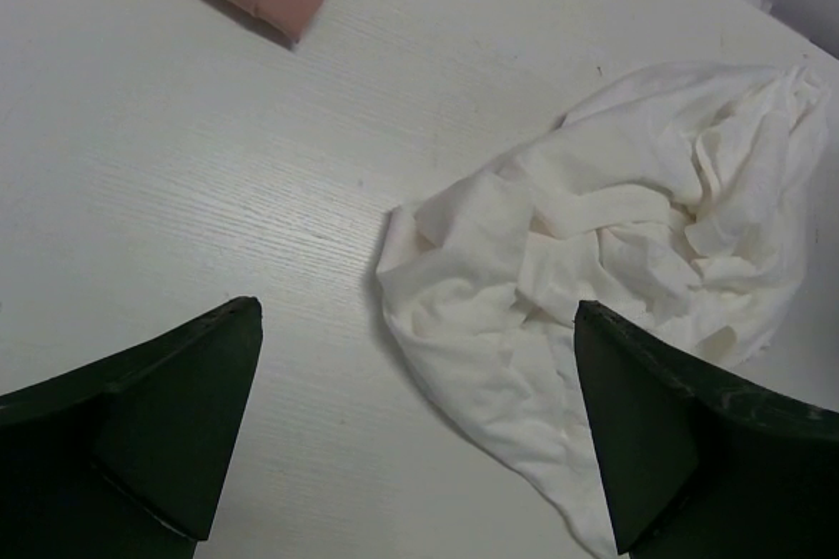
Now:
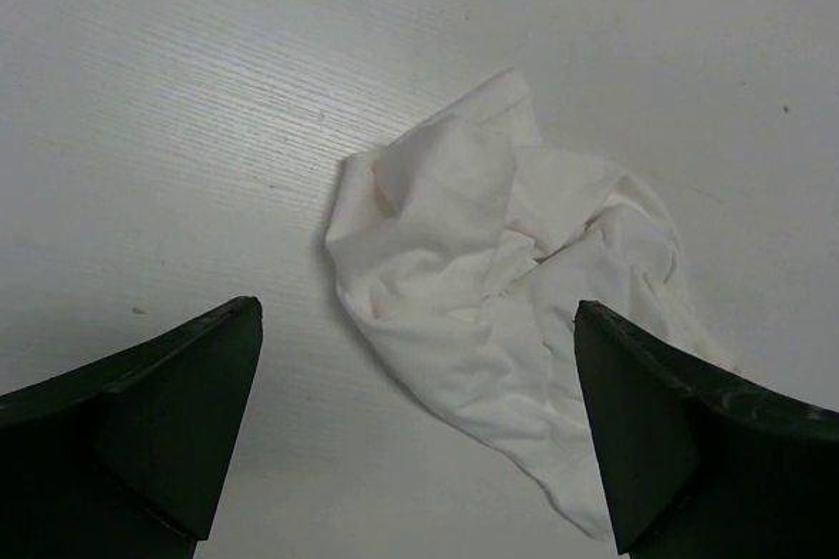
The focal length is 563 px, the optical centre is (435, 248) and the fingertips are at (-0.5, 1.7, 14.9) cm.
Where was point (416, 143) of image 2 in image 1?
[453, 191]
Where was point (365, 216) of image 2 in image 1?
[409, 252]
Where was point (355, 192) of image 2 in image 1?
[400, 234]
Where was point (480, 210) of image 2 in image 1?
[506, 247]
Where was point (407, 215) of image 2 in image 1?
[448, 246]
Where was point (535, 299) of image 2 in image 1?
[548, 330]
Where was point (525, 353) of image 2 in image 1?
[541, 380]
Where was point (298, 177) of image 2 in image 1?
[340, 231]
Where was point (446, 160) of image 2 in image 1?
[478, 203]
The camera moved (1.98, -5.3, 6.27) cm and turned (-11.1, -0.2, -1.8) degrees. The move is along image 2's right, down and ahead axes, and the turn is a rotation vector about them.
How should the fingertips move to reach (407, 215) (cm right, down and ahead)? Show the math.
Same point in image 1: (448, 246)
Lens distortion: small
With the camera's turn undone = (448, 246) rotated by (11.1, 0.2, 1.8) degrees = (452, 136)
Shift in y = 136 - 215 = -79 px
Pixels from centre = 136 - 248 = -112 px
Depth = (focal length · move down - pixels from centre · move ahead) / shift = (563 · (-5.3) - (-112) · 6.27) / (-79) = (-2983.9 - (-702.24)) / (-79) = -2281.66 / (-79) = 28.9 cm
Right of the camera = (x - centre x) · depth / focal length = (407 - 435) · 28.9 / 563 = -1.4 cm
Down from the camera = (y - centre y) · depth / focal length = (215 - 248) · 28.9 / 563 = -1.7 cm
From the fingertips = (right, down, depth) - fingertips = (-1.4, -1.7, 28.9) - (-0.5, 1.7, 14.9) = (-0.9, -3.4, 14.0) cm
Between the fingers? no
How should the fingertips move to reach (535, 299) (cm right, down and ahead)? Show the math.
Same point in image 1: (548, 330)
Lens distortion: small
With the camera's turn undone = (548, 330) rotated by (11.1, 0.2, 1.8) degrees = (548, 224)
Shift in y = 224 - 299 = -75 px
Pixels from centre = 224 - 248 = -24 px
Depth = (focal length · move down - pixels from centre · move ahead) / shift = (563 · (-5.3) - (-24) · 6.27) / (-75) = (-2983.9 - (-150.48)) / (-75) = -2833.42 / (-75) = 37.8 cm
Right of the camera = (x - centre x) · depth / focal length = (535 - 435) · 37.8 / 563 = 6.7 cm
Down from the camera = (y - centre y) · depth / focal length = (299 - 248) · 37.8 / 563 = 3.4 cm
From the fingertips = (right, down, depth) - fingertips = (6.7, 3.4, 37.8) - (-0.5, 1.7, 14.9) = (7.2, 1.7, 22.9) cm
Between the fingers? no
